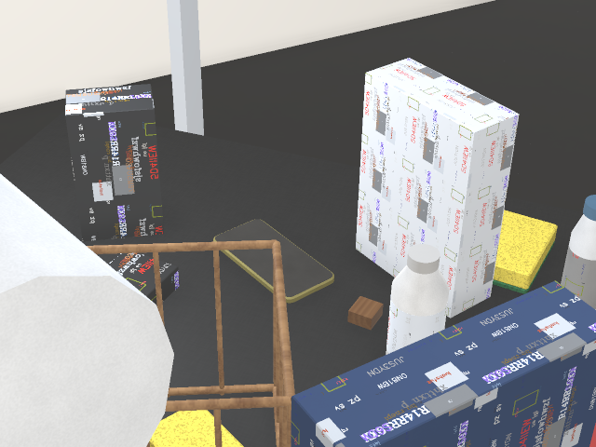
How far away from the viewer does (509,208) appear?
1.228 m

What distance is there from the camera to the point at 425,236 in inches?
40.85

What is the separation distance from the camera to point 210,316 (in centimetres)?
105.1

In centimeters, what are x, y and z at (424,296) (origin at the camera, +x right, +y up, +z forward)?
(11.8, -6.8, 92.4)

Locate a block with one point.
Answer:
(365,313)

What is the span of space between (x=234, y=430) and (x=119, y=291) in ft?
2.220

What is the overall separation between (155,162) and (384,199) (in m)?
0.261

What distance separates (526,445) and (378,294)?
46.4cm

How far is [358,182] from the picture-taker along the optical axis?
1274mm

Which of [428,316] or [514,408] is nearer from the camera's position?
[514,408]

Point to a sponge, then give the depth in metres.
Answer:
[521,250], 1.106 metres

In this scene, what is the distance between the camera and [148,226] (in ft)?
3.814

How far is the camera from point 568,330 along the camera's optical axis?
614mm

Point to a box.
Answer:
(433, 176)

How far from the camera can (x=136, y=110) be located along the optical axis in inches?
42.32

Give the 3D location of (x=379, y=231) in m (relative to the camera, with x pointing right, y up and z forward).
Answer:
(0.091, -0.009, 1.102)

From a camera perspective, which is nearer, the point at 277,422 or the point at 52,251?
the point at 52,251

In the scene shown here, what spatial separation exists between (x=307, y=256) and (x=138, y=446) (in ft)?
2.732

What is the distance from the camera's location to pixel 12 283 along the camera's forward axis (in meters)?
0.239

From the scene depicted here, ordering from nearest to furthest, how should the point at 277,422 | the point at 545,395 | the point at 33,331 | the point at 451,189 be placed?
1. the point at 33,331
2. the point at 545,395
3. the point at 277,422
4. the point at 451,189

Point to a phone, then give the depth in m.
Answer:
[261,265], 1.111 m
